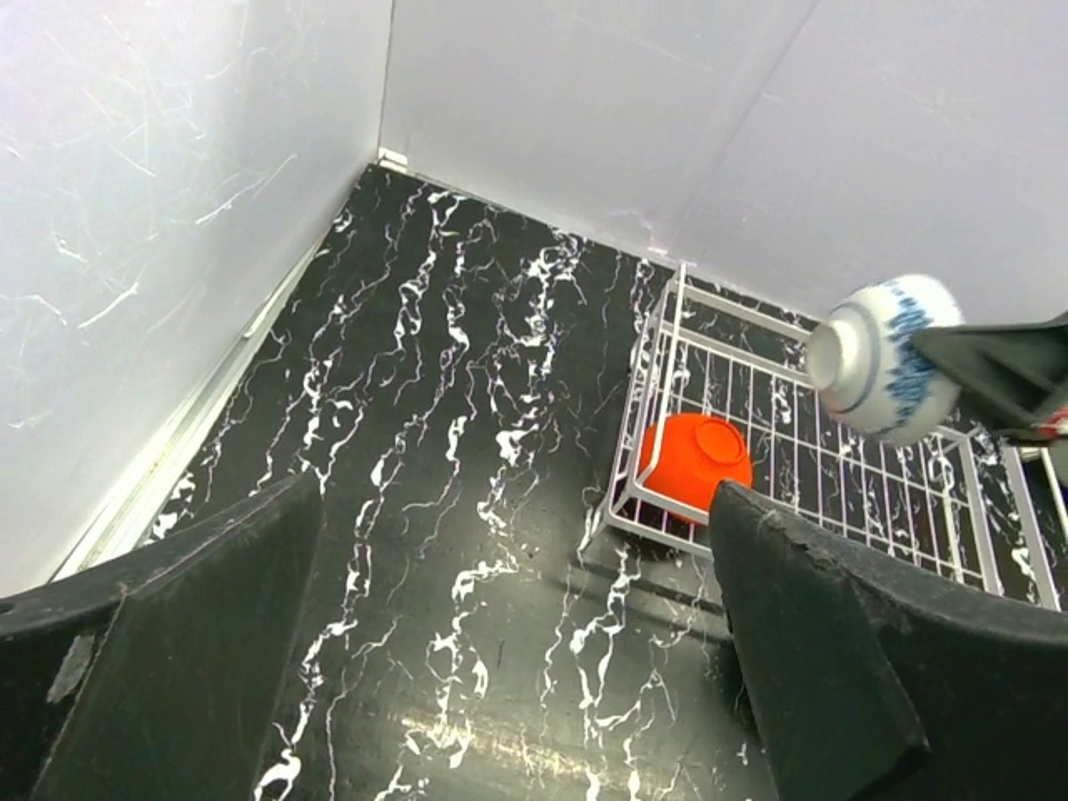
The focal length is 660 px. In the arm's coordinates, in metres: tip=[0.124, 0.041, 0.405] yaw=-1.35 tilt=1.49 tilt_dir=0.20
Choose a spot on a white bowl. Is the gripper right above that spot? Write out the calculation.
White bowl: at (873, 379)
Going straight down, the gripper lands at: (367, 742)
Gap right in the picture ~ 0.270 m
Gap up in the picture ~ 0.185 m
Picture right, in the arm's axes = (cos(yaw), sin(yaw)) = (cos(-1.35), sin(-1.35)) = (0.219, -0.976)
Picture up, in the arm's axes = (-sin(yaw), cos(yaw)) = (0.976, 0.219)
Move = gap right * picture right + gap up * picture up = 0.270 * (0.219, -0.976) + 0.185 * (0.976, 0.219) = (0.240, -0.223) m
Target = tip + move = (0.124, 0.041) + (0.240, -0.223) = (0.364, -0.182) m
Distance to move = sqrt(0.240**2 + (-0.223)**2) = 0.328 m
Lined up (within 0.02 m)? 0.328 >= 0.02, so no
